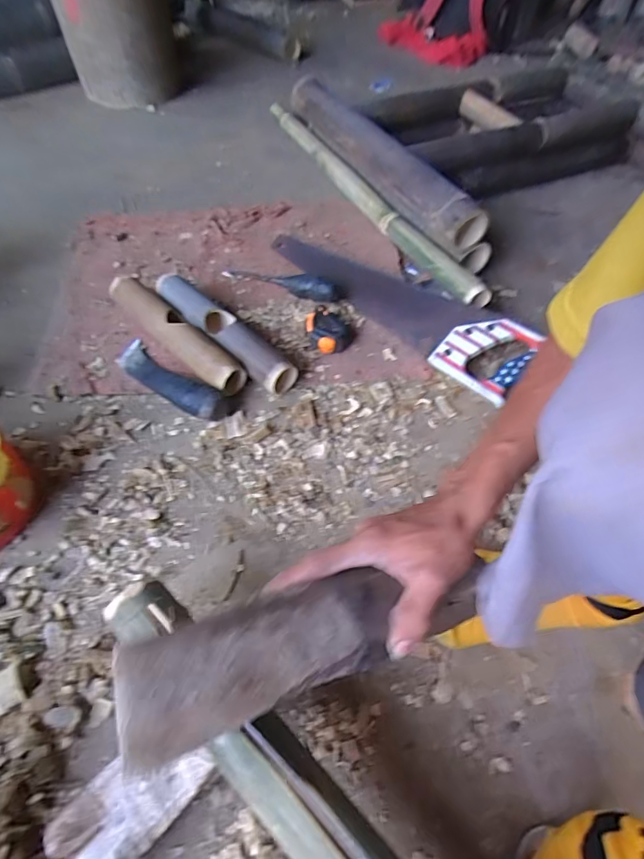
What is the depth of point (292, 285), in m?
0.746
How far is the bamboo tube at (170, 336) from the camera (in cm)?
67.9
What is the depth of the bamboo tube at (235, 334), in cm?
68.0
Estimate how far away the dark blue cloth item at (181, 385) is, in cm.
64.0
